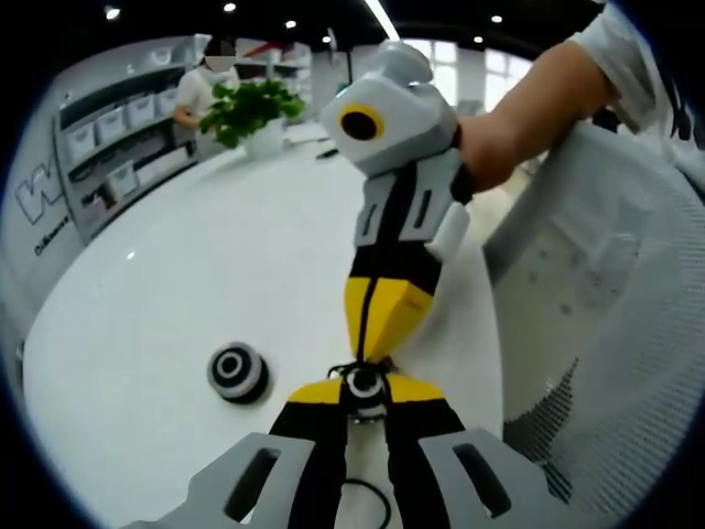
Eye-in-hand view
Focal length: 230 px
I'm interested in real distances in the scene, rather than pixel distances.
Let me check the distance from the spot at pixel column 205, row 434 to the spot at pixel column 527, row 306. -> About 140 centimeters.
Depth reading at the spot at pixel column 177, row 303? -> The spot at pixel column 177, row 303 sits about 19 centimeters away.
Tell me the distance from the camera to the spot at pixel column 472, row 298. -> Around 19 centimeters.
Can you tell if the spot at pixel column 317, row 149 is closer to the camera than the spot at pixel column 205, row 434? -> No.
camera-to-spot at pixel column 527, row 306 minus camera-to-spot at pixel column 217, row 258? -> Around 80 centimeters deeper.
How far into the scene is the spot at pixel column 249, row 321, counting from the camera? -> Somewhere near 18 centimeters.
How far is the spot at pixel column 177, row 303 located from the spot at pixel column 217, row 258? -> Around 8 centimeters, point to point.
